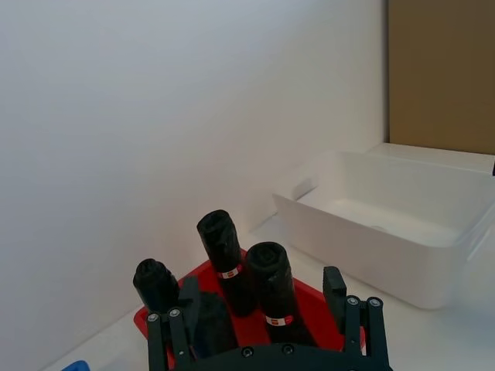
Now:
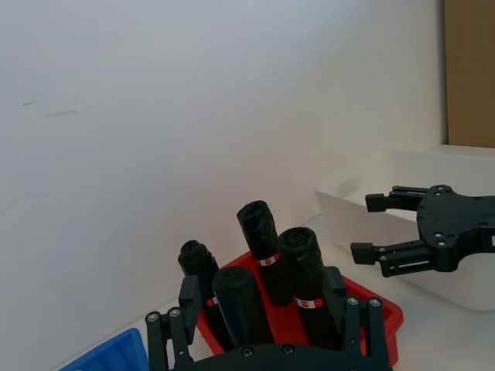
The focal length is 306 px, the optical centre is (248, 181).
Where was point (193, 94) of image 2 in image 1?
[142, 91]
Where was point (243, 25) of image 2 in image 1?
[197, 17]
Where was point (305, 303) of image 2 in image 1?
[275, 321]
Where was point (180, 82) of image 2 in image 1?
[127, 77]
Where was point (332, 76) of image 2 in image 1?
[286, 75]
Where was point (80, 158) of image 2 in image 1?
[4, 165]
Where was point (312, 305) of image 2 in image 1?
[283, 323]
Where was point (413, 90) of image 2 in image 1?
[359, 91]
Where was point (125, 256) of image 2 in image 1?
[66, 276]
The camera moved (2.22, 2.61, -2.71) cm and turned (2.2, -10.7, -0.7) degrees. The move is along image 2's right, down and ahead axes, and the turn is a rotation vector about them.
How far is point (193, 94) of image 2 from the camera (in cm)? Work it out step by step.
In image 1: (142, 91)
Lens distortion: small
Without the rotation = (142, 91) rotated by (-2.2, 10.7, 0.7) degrees = (204, 106)
Shift in y = 106 - 94 = 12 px
Pixels from centre = 106 - 181 = -75 px
Depth = (focal length * move down - pixels from centre * move ahead) / shift = (306 * 2.61 - (-75) * (-2.71)) / 12 = (798.66 - 203.25) / 12 = 595.41 / 12 = 49.6 cm
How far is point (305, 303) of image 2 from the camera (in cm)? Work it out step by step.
In image 1: (275, 321)
Lens distortion: small
Without the rotation = (275, 321) rotated by (-2.2, 10.7, 0.7) degrees = (333, 341)
Shift in y = 341 - 303 = 38 px
Pixels from centre = 341 - 181 = 160 px
Depth = (focal length * move down - pixels from centre * move ahead) / shift = (306 * 2.61 - 160 * (-2.71)) / 38 = (798.66 - (-433.6)) / 38 = 1232.26 / 38 = 32.4 cm
